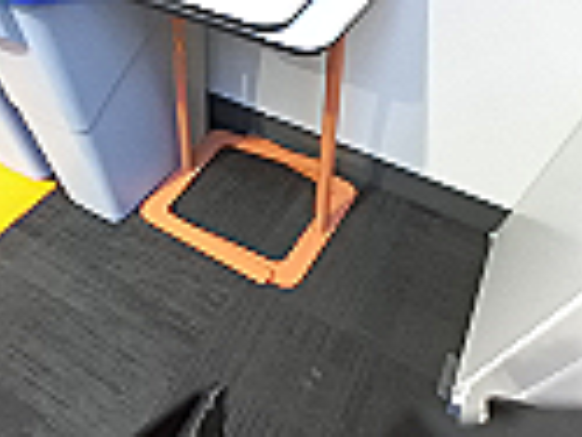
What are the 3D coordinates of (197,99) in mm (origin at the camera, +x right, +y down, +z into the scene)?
(-256, -326, 1145)

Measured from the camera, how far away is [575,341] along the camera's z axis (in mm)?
566

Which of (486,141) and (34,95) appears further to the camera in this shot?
(486,141)

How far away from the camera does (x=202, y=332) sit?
915 mm

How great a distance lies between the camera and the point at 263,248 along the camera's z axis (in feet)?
3.512

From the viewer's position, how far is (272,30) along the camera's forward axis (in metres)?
0.688

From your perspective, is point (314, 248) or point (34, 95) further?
point (314, 248)

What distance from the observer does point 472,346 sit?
0.926 m

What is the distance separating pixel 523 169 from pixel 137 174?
0.965 meters

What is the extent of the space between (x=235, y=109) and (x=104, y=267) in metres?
0.611

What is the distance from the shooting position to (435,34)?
37.27 inches

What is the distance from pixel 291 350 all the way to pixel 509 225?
2.167 ft

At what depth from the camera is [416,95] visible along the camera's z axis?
106.0 cm

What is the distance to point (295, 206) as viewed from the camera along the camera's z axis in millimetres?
1173

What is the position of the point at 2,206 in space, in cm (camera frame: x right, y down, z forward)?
(-75.9, -3.1, 106.3)

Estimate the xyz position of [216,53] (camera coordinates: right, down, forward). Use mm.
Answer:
(-215, -476, 1205)

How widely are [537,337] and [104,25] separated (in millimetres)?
909

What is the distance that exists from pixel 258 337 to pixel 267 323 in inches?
1.58

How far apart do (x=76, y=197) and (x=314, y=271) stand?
640 mm

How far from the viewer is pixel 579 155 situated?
33.45 inches
